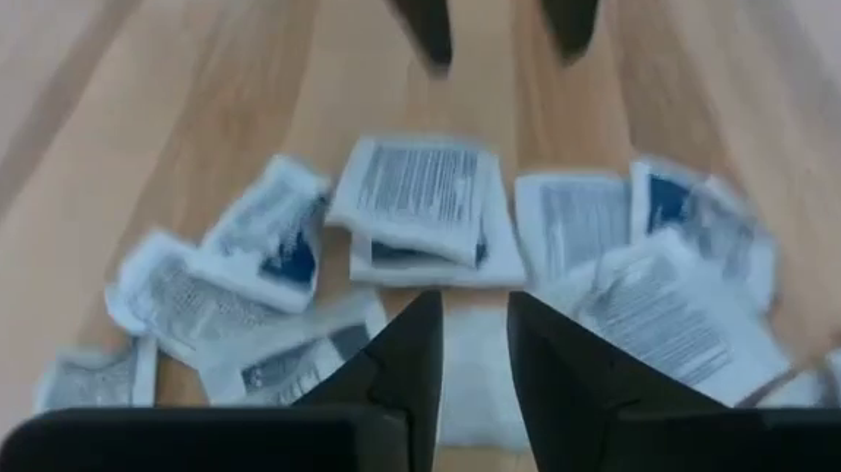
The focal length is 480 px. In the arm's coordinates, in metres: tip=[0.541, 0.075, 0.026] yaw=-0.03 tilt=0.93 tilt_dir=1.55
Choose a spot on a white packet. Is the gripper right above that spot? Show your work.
White packet: at (571, 205)
Where the gripper would land: (470, 347)
Gap right in the picture ~ 0.036 m
Gap up in the picture ~ 0.047 m
Picture right, in the arm's axes = (cos(yaw), sin(yaw)) = (cos(-0.03), sin(-0.03)) = (1.000, -0.030)
Picture up, in the arm's axes = (-sin(yaw), cos(yaw)) = (0.030, 1.000)
Move = gap right * picture right + gap up * picture up = 0.036 * (1.000, -0.030) + 0.047 * (0.030, 1.000) = (0.037, 0.046) m
Target = tip + move = (0.541, 0.075) + (0.037, 0.046) = (0.578, 0.121) m
Length of the move = sqrt(0.037**2 + 0.046**2) = 0.059 m
Lined up (within 0.02 m)? 0.059 >= 0.02, so no
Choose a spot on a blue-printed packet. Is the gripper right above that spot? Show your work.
Blue-printed packet: at (259, 250)
Where the gripper would land: (470, 347)
Gap right in the picture ~ -0.063 m
Gap up in the picture ~ 0.029 m
Picture right, in the arm's axes = (cos(yaw), sin(yaw)) = (cos(-0.03), sin(-0.03)) = (1.000, -0.030)
Picture up, in the arm's axes = (-sin(yaw), cos(yaw)) = (0.030, 1.000)
Move = gap right * picture right + gap up * picture up = -0.063 * (1.000, -0.030) + 0.029 * (0.030, 1.000) = (-0.062, 0.031) m
Target = tip + move = (0.541, 0.075) + (-0.062, 0.031) = (0.479, 0.106) m
Length of the move = sqrt((-0.062)**2 + 0.031**2) = 0.069 m
Lined up (within 0.02 m)? 0.069 >= 0.02, so no
